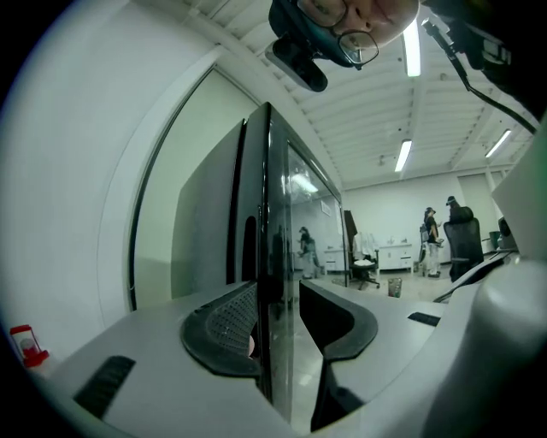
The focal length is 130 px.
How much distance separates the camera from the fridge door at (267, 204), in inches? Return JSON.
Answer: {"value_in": 4.2}
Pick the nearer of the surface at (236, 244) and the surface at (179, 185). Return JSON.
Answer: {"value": "surface at (236, 244)"}
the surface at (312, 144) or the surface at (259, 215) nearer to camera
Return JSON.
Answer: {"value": "surface at (259, 215)"}
